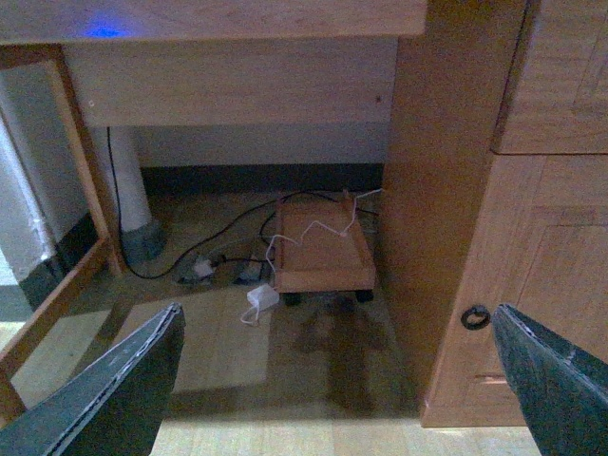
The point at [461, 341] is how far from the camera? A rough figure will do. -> ~58 centimeters
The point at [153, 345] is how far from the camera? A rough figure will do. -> ~8 centimeters
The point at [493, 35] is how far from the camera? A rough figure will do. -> ~41 centimeters
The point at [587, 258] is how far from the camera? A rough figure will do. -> ~50 centimeters
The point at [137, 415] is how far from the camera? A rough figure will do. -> ~8 centimeters
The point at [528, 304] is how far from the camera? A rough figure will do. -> ~54 centimeters
